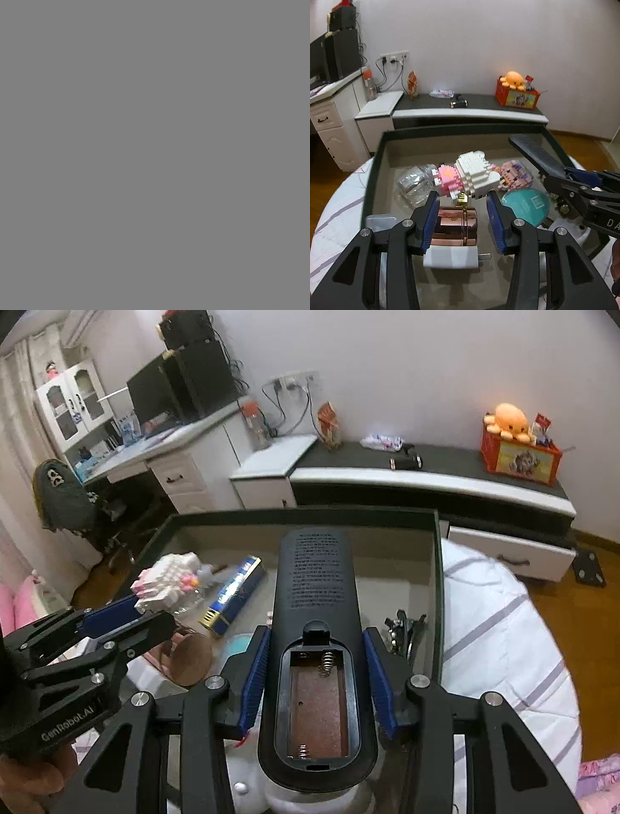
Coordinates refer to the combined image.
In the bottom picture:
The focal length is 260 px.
does the white striped quilt located at x=501, y=630 exceed 230mm in distance from the camera
Reply YES or NO. Answer: NO
How far away does point x=267, y=521 sit from the point where this was shot? Measure in mm. Tell me briefly. Answer: The camera sees point x=267, y=521 at a depth of 232mm.
Quick one: depth of the black remote control located at x=316, y=576? Measure in mm. Answer in a sentence. Answer: The black remote control located at x=316, y=576 has a depth from the camera of 132mm.
How far away does point x=326, y=609 sit from the point where this was shot? Measure in mm. Answer in a sentence. Answer: The distance from the camera to point x=326, y=609 comes out to 116mm.
